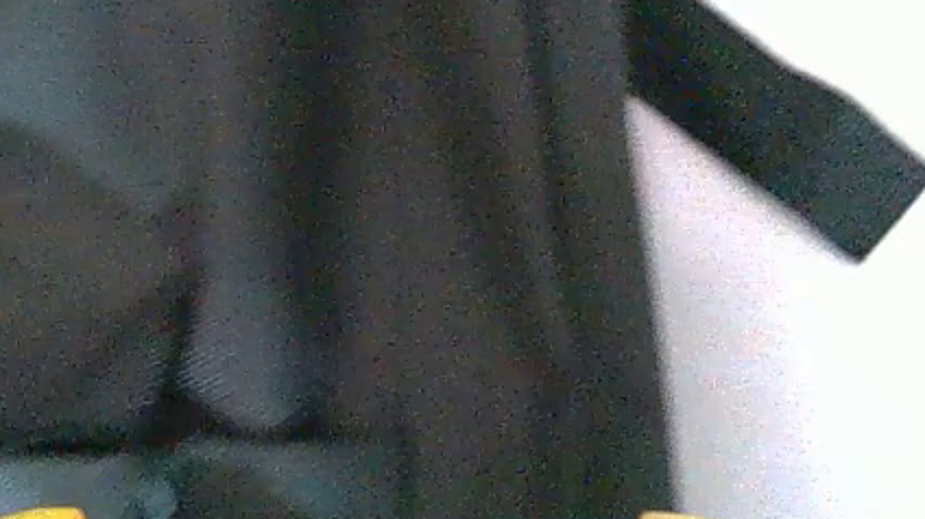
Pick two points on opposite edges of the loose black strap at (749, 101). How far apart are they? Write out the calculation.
True size ~ 2.5 cm
Edge pixels: (711, 151), (780, 61)
Size in the image = sqrt((780 - 711)**2 + (151 - 61)**2) = 113 px
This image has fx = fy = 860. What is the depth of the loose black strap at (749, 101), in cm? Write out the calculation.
Depth = focal length * true size / size in the image = 860 * 2.5 / 113 = 19.0 cm
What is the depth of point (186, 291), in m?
0.17
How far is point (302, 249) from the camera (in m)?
0.17
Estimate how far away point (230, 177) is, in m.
0.16
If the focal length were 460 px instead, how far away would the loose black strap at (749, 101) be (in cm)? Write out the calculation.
Depth = focal length * true size / size in the image = 460 * 2.5 / 113 = 10.2 cm
